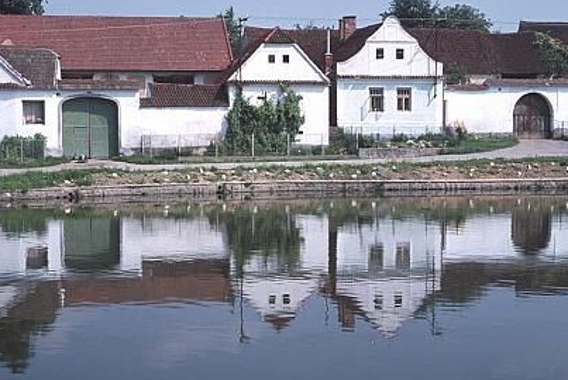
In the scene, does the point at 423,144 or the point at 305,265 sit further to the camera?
the point at 423,144

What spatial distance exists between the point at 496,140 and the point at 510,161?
620cm

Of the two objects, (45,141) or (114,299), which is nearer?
(114,299)

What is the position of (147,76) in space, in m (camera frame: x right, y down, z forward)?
(-4.59, -3.81, 38.51)

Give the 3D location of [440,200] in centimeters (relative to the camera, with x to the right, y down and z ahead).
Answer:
(344, 23, 2530)

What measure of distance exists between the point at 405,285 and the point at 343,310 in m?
1.88

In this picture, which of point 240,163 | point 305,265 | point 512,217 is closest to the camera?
point 305,265

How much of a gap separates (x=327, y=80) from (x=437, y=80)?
12.5ft

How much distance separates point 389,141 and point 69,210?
46.9ft

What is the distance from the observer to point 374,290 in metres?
13.0

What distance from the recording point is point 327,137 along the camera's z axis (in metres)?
34.6

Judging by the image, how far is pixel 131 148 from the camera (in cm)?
3268

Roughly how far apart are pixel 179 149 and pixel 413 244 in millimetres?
16140

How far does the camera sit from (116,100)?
32524 mm

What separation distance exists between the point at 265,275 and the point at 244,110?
19.6 meters

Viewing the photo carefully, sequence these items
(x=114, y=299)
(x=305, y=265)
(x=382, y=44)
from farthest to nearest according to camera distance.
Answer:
(x=382, y=44) → (x=305, y=265) → (x=114, y=299)

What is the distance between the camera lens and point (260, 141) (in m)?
33.2

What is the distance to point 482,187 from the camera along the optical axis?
90.2 ft

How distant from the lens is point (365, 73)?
119 feet

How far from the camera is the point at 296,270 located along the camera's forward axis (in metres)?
14.5

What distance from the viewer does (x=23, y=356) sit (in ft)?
31.1

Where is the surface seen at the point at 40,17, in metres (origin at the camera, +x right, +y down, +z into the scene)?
(-8.48, -6.00, 39.90)

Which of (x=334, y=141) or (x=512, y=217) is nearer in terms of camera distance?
(x=512, y=217)
